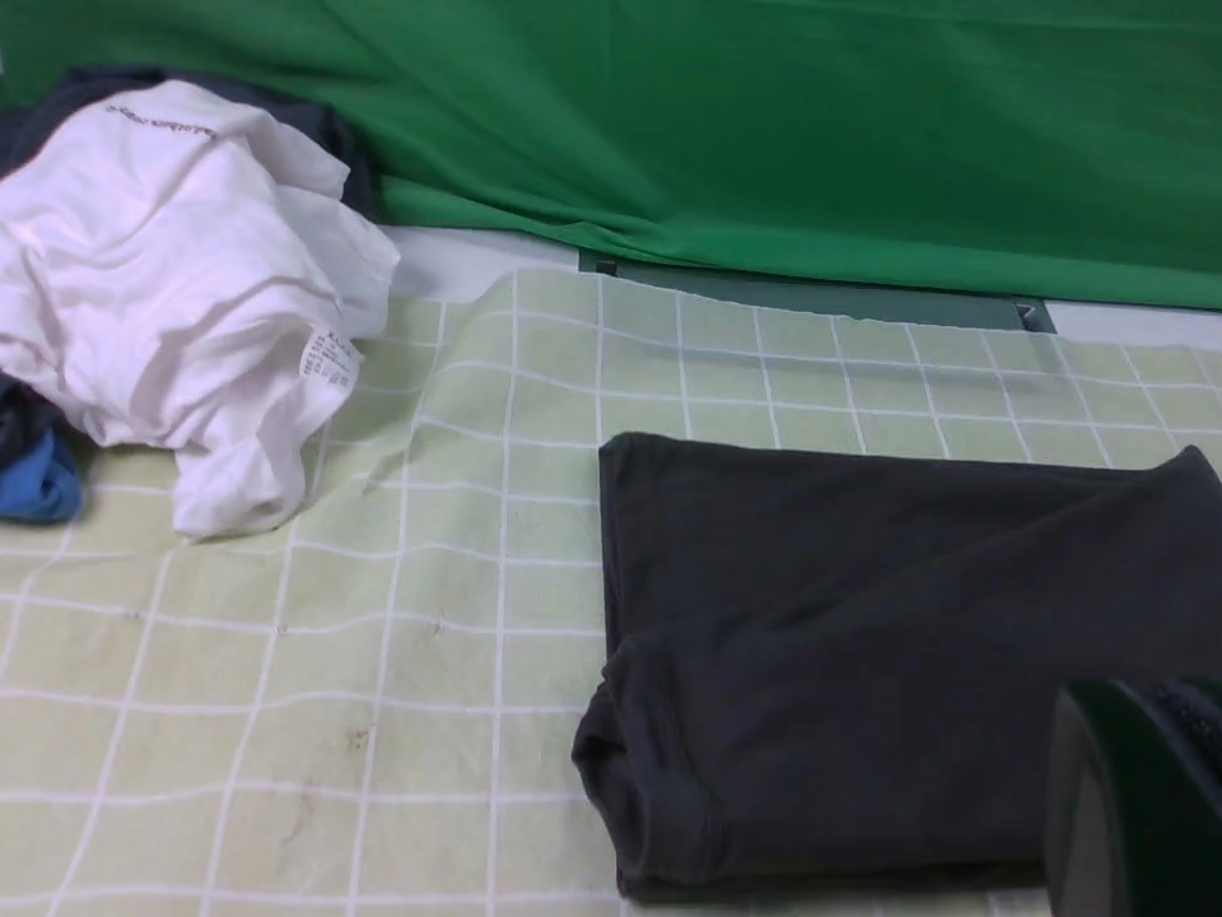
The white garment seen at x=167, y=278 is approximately 0.171 metres in width.
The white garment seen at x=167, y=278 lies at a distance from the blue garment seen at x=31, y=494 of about 0.107 metres.
